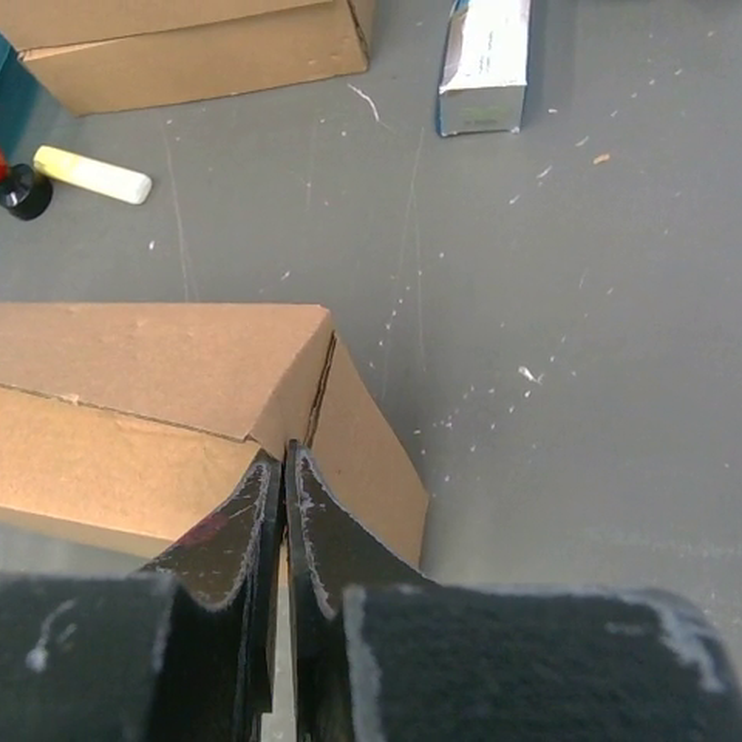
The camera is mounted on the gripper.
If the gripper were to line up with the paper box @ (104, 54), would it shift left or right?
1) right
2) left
2)

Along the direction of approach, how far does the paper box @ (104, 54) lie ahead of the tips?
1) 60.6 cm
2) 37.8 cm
2)

